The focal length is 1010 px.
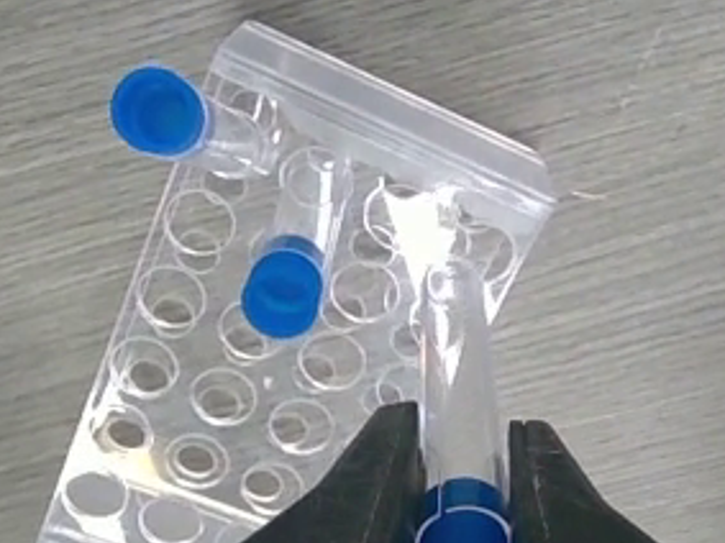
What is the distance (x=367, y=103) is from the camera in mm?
227

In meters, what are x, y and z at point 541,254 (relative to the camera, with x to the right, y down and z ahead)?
(0.045, -0.004, 0.250)

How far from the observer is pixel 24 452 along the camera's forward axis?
0.281 m

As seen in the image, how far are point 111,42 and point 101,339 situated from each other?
0.076m

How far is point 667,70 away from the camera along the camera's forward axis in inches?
9.10

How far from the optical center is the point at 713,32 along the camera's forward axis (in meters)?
0.227

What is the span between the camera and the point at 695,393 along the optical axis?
26.3 centimetres

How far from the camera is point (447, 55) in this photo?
233 millimetres

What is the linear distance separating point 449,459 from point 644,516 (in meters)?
0.161

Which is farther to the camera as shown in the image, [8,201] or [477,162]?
[8,201]

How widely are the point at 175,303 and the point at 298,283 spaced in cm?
7.8

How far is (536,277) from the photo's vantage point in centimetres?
25.3

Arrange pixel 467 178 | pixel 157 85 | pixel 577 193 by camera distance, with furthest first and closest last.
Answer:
1. pixel 577 193
2. pixel 467 178
3. pixel 157 85

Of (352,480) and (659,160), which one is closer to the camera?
(352,480)

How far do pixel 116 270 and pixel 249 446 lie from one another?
5.8 centimetres

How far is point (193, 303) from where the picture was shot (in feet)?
0.770

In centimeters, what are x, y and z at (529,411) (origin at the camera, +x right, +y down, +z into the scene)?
(4.5, 3.8, 26.8)

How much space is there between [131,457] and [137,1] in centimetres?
10.4

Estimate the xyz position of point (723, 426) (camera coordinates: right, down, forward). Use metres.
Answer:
(0.100, 0.043, 0.266)

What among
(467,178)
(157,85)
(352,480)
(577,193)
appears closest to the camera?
(352,480)

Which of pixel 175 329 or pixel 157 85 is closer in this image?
pixel 157 85

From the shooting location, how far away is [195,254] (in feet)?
0.760

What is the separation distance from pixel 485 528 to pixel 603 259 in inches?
5.40
